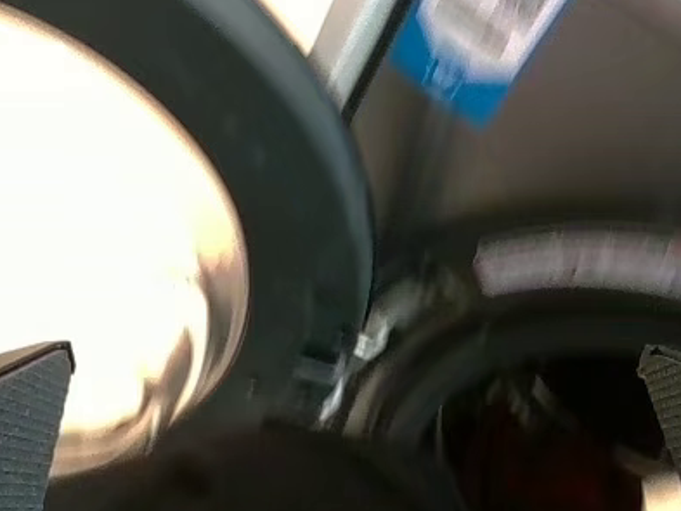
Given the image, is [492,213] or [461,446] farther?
[461,446]

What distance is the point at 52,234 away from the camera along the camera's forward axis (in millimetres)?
287

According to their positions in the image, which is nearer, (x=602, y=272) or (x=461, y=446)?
(x=602, y=272)

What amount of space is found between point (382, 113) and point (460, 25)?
6.2 cm

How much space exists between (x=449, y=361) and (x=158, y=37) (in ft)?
0.854

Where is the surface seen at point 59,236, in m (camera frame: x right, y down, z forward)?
(-0.122, -0.008, 0.288)

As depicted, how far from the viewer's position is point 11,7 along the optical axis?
0.829 ft

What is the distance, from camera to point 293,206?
32.4cm

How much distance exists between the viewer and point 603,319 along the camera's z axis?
0.368m

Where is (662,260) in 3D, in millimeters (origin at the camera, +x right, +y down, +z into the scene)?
(153, 3, 335)

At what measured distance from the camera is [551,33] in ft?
1.048

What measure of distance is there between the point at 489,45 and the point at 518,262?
0.374ft

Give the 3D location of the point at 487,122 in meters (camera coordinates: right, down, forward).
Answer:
(0.073, -0.066, 0.350)

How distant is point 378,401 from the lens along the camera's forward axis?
1.527 feet

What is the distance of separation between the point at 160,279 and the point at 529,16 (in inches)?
8.19

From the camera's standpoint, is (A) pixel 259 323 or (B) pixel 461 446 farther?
(B) pixel 461 446

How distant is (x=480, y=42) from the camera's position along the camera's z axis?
0.336 m

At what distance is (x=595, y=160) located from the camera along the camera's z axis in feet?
1.087

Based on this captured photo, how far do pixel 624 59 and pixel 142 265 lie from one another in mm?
232

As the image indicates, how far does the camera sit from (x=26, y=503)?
8.8cm

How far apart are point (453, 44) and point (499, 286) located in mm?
134
